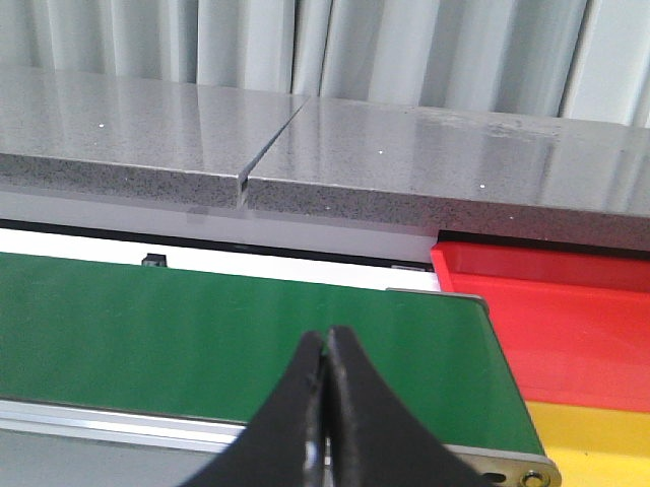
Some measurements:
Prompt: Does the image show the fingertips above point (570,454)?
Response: Yes.

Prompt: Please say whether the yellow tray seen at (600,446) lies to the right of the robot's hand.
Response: yes

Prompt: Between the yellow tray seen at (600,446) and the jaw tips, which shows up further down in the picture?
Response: In the picture, the yellow tray seen at (600,446) appears further down.

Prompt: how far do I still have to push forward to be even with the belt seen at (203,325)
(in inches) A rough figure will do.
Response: Roughly 7 inches.

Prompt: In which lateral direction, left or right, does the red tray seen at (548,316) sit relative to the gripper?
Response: The red tray seen at (548,316)? right.

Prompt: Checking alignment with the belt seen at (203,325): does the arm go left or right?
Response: left

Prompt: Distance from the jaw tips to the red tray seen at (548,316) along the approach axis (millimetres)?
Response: 343 millimetres from the fingertips.

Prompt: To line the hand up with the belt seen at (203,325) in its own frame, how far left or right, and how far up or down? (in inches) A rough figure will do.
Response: The sideways and vertical offset from the gripper's axis to the belt seen at (203,325) is 3 inches to the left and 4 inches down.

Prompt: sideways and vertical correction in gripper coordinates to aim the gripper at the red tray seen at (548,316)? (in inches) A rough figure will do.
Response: Shift 9 inches to the right and 7 inches down.

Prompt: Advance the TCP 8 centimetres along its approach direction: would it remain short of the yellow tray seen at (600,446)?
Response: yes

